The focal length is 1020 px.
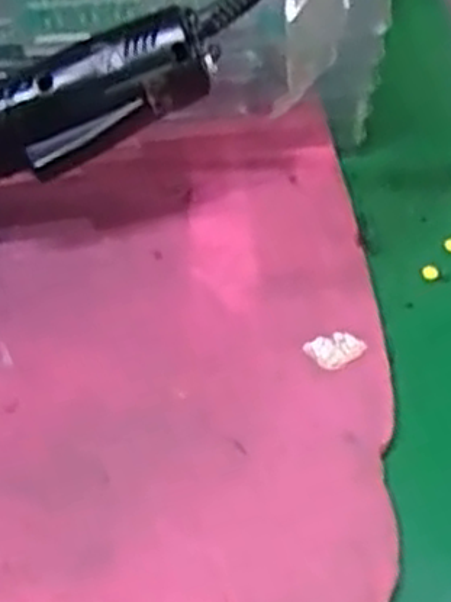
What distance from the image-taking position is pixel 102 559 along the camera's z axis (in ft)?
1.15

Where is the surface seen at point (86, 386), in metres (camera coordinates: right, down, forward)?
(-0.054, 0.033, 0.394)

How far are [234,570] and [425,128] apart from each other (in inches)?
10.18

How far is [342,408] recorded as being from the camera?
394mm

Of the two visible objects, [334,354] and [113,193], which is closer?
[334,354]

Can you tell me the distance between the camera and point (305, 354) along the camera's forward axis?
0.41 metres

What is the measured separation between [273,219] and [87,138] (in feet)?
0.30

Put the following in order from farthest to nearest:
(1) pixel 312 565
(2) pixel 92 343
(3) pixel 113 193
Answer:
1. (3) pixel 113 193
2. (2) pixel 92 343
3. (1) pixel 312 565

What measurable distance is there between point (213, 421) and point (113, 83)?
0.14 metres

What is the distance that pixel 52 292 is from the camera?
428 millimetres

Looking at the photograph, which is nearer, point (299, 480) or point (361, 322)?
point (299, 480)

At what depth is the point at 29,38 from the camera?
17.17 inches

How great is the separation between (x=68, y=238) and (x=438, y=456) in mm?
183

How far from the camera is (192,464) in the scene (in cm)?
37.7

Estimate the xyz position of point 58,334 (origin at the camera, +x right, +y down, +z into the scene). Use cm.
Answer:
(-6.7, 1.4, 41.2)

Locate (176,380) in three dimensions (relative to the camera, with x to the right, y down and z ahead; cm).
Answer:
(-1.9, 3.1, 39.8)

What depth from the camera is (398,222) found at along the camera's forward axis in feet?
1.56

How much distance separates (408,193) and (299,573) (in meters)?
0.21

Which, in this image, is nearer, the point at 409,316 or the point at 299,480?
the point at 299,480

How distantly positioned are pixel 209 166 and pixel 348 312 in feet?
0.35

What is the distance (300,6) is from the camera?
401 millimetres

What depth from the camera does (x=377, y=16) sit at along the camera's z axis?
45.1 cm

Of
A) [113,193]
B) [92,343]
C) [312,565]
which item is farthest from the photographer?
[113,193]
